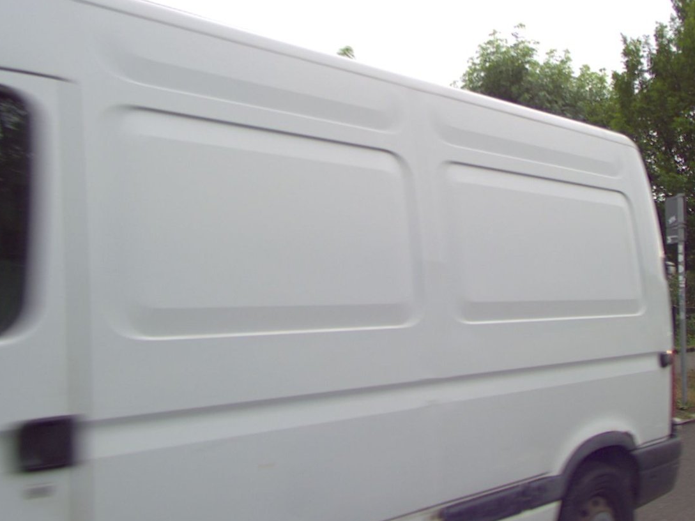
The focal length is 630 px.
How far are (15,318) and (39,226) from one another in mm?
232

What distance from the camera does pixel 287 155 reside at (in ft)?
7.33

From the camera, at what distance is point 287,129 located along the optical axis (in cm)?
225

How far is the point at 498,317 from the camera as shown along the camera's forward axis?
2.66 meters

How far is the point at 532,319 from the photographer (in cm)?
279

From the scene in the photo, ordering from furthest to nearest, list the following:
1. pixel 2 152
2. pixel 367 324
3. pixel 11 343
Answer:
pixel 367 324 > pixel 2 152 > pixel 11 343

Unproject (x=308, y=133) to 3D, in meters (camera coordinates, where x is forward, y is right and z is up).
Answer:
(2.31, -0.13, 0.43)

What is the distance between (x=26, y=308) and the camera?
169 cm

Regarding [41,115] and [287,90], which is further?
[287,90]

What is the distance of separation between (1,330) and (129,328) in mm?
309

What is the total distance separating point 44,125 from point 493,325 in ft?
5.83

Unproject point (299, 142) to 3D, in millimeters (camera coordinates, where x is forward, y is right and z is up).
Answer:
(2264, -161, 396)

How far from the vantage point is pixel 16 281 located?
1.63 m

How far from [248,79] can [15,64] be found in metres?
0.69

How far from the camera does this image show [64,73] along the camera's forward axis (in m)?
1.85

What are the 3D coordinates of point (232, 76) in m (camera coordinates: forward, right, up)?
(2.15, -0.37, 0.58)

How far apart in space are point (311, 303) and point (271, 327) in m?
0.16

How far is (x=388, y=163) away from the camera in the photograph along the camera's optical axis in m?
2.48

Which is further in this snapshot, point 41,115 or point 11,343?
point 41,115

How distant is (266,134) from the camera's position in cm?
221

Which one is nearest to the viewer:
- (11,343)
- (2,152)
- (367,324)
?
(11,343)

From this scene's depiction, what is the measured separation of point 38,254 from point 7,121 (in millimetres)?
338
